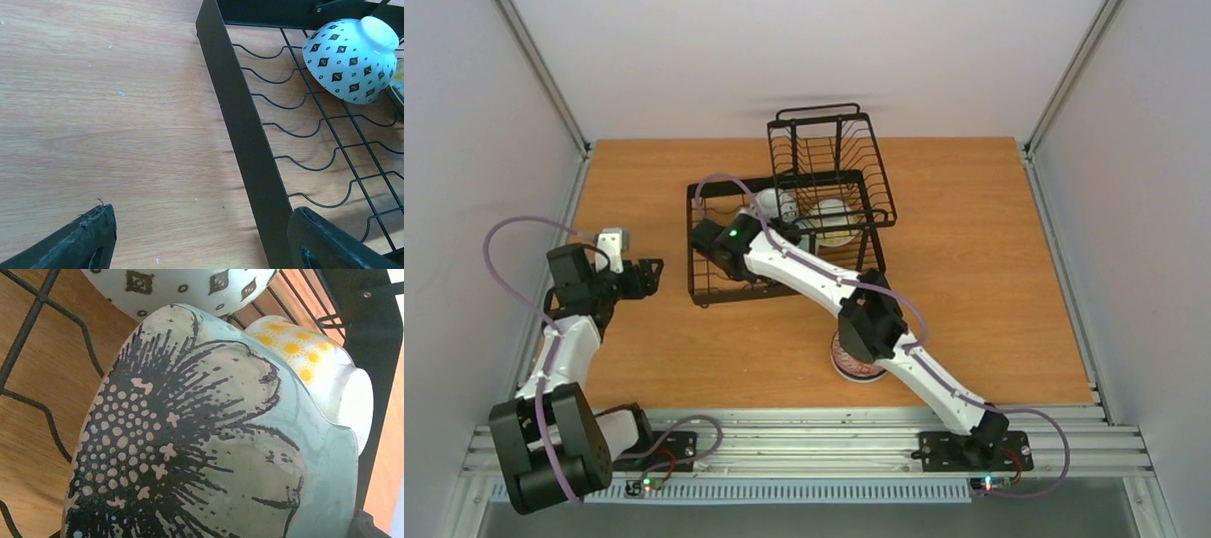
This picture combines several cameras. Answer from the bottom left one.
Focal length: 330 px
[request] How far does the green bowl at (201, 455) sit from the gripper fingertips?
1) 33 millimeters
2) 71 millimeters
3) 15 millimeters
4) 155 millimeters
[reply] 1)
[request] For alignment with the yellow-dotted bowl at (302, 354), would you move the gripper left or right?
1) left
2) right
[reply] 2)
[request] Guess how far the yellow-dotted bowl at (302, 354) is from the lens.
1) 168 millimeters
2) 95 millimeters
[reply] 1)
